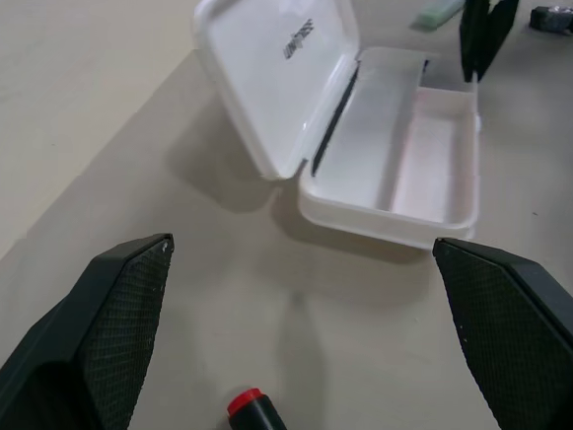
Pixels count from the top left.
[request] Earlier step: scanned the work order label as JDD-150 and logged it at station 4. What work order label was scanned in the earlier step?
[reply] JDD-150
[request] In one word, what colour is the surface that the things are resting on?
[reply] Grey
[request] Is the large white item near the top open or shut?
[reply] It is open.
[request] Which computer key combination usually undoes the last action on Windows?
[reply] Ctrl+Z
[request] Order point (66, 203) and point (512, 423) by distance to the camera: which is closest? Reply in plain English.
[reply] In the depth comparison of point (66, 203) and point (512, 423), the closer one is point (512, 423).
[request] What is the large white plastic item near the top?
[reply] A case with a hinged lid
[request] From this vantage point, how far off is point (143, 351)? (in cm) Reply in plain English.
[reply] The depth of point (143, 351) is 7.9 cm.
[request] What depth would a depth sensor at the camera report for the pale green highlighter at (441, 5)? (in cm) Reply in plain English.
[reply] The estimated depth of the pale green highlighter at (441, 5) from the camera is 39.0 cm.
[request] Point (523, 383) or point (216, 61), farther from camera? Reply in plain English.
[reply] Between point (523, 383) and point (216, 61), the one lying at greater depth is point (216, 61).
